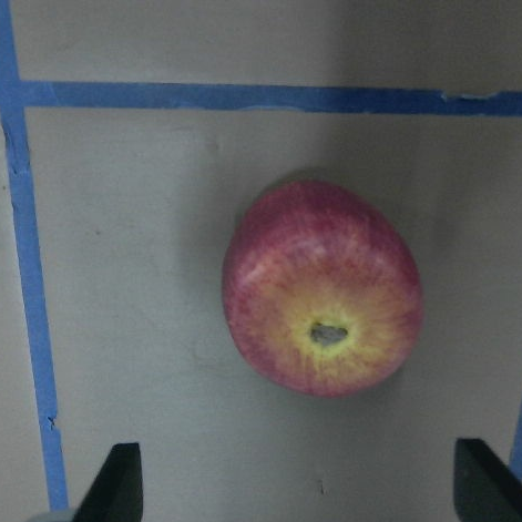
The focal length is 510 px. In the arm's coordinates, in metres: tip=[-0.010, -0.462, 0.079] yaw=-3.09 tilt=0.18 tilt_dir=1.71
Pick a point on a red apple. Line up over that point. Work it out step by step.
Red apple: at (321, 288)
Spot straight below the gripper: (278, 338)
Offset right in the image ≈ 0.011 m
Offset up in the image ≈ 0.046 m
Image right, in the arm's axes = (cos(yaw), sin(yaw)) = (cos(-3.09), sin(-3.09)) = (-0.999, -0.052)
Image up, in the arm's axes = (-sin(yaw), cos(yaw)) = (0.052, -0.999)
Move = offset right · image right + offset up · image up = 0.011 · (-0.999, -0.052) + 0.046 · (0.052, -0.999) = (-0.009, -0.047) m
Goal = tip + move = (-0.010, -0.462) + (-0.009, -0.047) = (-0.019, -0.509) m
Distance to move = √((-0.009)² + (-0.047)²) = 0.048 m
Lined up before moving (within 0.02 m)? 0.048 ≥ 0.02, so no
